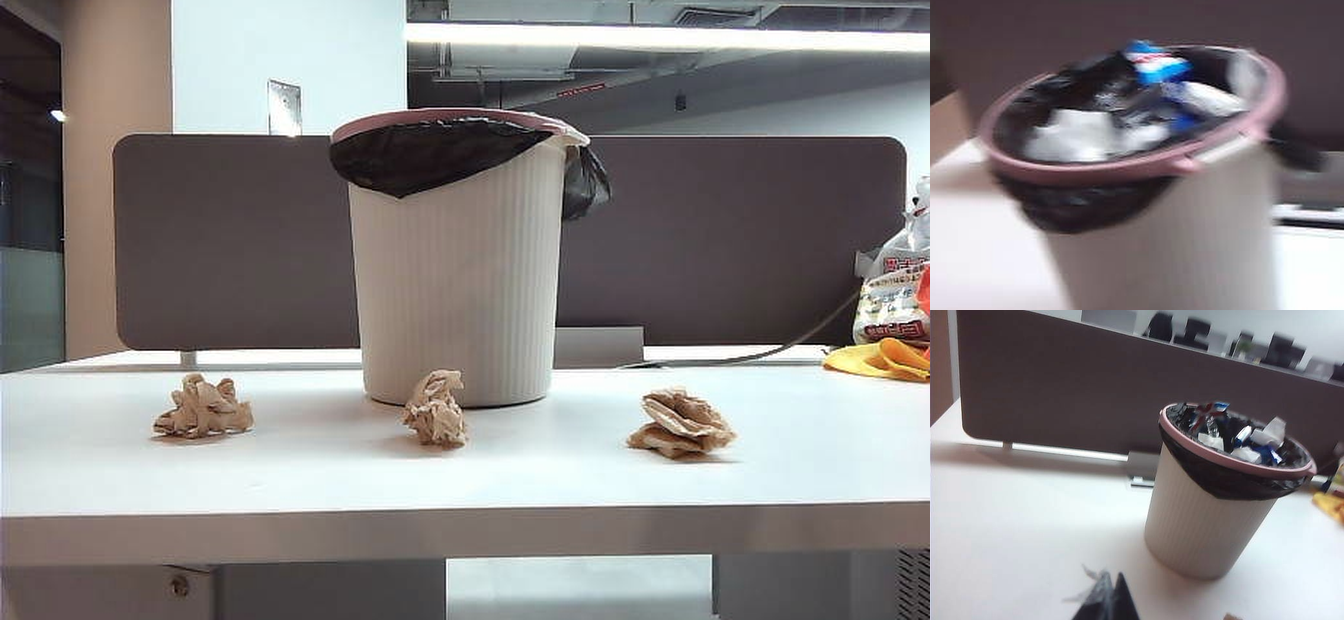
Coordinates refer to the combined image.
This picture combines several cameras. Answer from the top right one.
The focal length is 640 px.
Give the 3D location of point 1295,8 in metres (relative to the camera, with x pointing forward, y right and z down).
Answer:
(0.765, 0.196, -0.180)

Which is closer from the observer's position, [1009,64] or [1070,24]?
[1070,24]

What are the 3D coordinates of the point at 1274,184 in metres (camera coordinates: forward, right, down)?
(0.854, 0.185, 0.040)

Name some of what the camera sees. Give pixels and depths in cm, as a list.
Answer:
- trash can (1165, 244): 46.9 cm

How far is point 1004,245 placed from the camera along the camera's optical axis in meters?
0.881

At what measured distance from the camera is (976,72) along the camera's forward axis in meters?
1.033

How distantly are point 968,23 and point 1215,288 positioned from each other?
656 mm

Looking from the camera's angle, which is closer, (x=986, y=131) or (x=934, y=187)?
(x=986, y=131)

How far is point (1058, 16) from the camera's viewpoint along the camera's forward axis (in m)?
0.917

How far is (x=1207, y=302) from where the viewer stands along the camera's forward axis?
506 mm

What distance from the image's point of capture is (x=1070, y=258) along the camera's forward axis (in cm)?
49.9

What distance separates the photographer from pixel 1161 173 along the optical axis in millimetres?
431

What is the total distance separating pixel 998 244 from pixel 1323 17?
51.9cm

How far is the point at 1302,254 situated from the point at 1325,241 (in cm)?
3.4

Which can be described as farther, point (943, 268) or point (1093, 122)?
point (943, 268)

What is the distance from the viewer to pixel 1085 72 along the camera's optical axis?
62.6 centimetres

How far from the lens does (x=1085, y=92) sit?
62.0cm

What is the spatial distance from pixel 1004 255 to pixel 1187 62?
1.288 feet
